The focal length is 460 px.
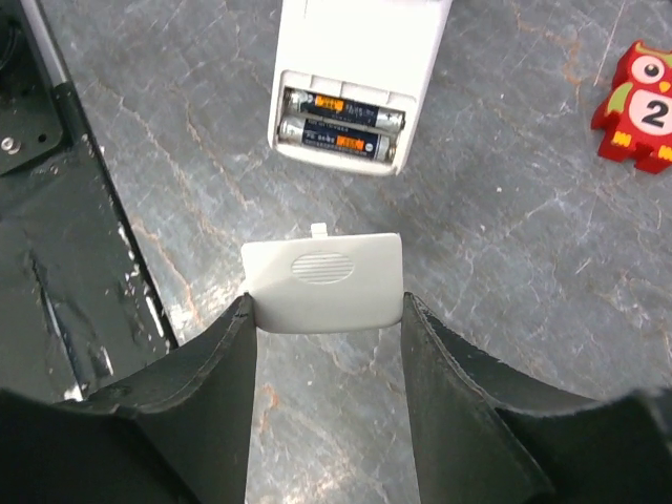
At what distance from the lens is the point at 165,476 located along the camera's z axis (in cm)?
6.1

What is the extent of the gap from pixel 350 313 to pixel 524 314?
0.508 feet

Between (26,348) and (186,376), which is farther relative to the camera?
(26,348)

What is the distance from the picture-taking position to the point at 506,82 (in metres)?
0.291

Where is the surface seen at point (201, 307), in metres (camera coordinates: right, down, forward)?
(-0.084, 0.034, 0.282)

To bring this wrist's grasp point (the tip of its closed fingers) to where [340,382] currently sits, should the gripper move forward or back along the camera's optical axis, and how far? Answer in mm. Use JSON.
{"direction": "forward", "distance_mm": 115}

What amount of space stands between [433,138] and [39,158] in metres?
0.266

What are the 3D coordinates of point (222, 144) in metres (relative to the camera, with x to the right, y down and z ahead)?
(-0.076, -0.072, 0.303)

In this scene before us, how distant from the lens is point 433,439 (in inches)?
3.73

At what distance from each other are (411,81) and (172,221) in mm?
197

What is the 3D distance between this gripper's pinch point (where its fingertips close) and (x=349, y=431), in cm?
13.9

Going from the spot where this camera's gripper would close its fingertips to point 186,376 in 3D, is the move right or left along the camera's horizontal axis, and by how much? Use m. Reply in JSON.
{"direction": "left", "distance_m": 0.026}

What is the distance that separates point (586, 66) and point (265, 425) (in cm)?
29.9

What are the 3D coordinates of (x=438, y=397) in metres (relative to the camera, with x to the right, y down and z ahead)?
(0.020, 0.029, 0.090)

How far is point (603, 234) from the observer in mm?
266

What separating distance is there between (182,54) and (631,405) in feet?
1.143

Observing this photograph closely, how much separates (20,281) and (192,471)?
28.9cm

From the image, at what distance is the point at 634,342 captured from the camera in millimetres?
252

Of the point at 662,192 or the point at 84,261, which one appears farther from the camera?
the point at 84,261

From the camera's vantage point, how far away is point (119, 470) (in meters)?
0.054

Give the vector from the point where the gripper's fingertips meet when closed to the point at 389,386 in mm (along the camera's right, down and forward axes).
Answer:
(32, 60, 112)

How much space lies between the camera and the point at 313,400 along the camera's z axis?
0.264m

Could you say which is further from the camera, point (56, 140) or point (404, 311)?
point (56, 140)

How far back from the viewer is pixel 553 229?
269mm

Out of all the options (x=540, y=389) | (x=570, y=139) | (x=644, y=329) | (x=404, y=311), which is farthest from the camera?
(x=570, y=139)

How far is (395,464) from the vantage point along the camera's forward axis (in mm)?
253

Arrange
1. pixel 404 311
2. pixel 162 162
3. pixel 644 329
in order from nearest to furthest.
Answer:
pixel 404 311, pixel 644 329, pixel 162 162
